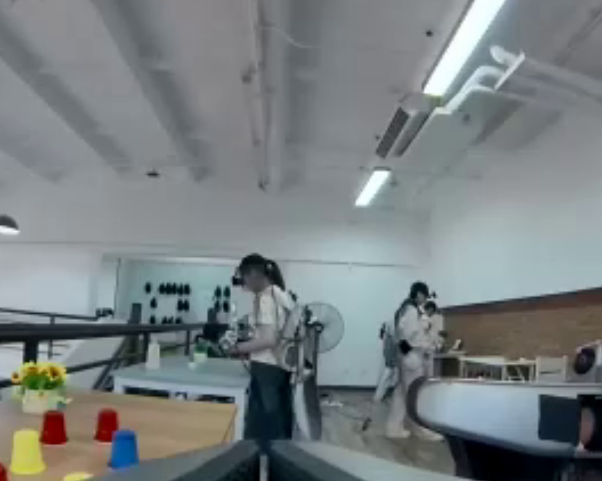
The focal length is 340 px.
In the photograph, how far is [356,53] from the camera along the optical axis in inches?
118.25

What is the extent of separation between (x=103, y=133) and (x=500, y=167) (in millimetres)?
5488

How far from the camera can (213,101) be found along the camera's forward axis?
389.6 cm

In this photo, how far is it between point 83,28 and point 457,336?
5.956m

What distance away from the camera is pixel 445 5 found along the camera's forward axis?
93.38 inches

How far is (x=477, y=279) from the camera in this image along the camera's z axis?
14.394 ft

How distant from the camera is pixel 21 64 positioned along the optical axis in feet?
9.529

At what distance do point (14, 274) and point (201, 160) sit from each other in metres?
3.957

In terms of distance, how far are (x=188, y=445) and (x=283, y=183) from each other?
5.425 m

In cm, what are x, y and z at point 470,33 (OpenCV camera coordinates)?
(110.0, -133.0, 199.0)

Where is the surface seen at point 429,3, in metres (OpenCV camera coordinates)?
(1.015, -1.822, 2.377)

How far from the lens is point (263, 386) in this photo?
1949 mm

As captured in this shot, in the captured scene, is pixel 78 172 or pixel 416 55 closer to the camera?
pixel 416 55

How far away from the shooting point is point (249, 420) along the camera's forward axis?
1923mm

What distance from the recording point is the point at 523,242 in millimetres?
3588

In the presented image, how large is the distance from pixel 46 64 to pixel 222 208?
3440 millimetres

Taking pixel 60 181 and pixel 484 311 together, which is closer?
pixel 484 311

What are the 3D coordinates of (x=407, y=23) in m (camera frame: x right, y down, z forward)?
(0.892, -1.774, 2.610)

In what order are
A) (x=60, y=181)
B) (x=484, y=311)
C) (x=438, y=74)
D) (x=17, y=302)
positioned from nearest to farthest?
(x=438, y=74), (x=484, y=311), (x=17, y=302), (x=60, y=181)

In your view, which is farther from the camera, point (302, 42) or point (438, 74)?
point (302, 42)

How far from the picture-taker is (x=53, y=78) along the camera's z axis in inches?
132.21

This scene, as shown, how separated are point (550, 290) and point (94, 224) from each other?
662.4 centimetres

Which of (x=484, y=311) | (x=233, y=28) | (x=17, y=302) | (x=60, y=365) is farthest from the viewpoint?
(x=17, y=302)
